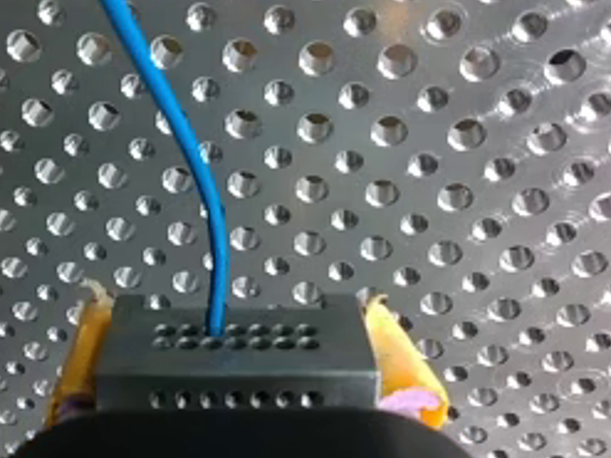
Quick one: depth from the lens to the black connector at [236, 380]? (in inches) The black connector at [236, 380] sits about 4.2 inches away.
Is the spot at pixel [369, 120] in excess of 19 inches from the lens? No.
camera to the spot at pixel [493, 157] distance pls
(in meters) The depth is 0.209 meters.
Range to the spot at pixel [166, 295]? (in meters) That's 0.249 meters.
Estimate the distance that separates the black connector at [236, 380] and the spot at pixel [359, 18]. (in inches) I'd say 4.5 inches.
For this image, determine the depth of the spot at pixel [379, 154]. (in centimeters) 21.1 centimeters or so.
